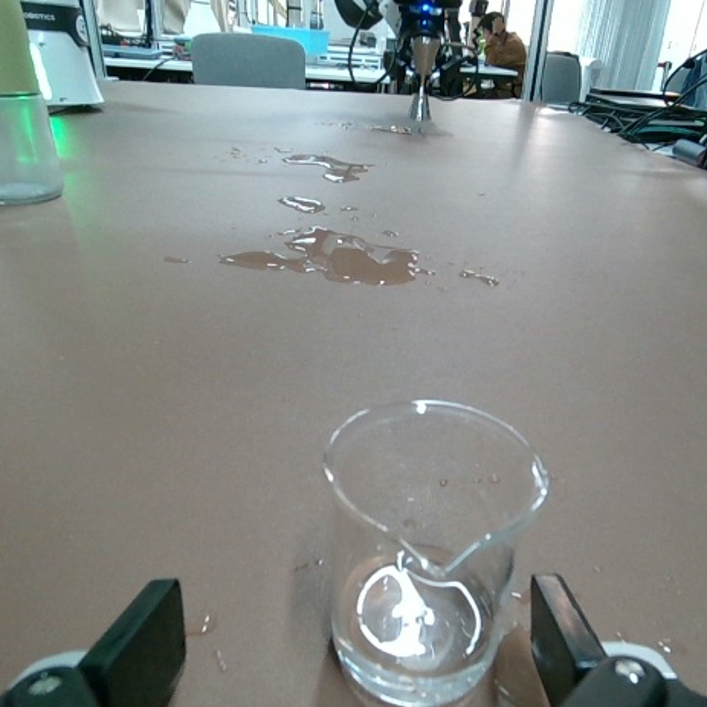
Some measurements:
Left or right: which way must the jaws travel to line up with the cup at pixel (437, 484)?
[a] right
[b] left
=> a
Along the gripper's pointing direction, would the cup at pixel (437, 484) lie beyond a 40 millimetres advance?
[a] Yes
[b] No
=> a
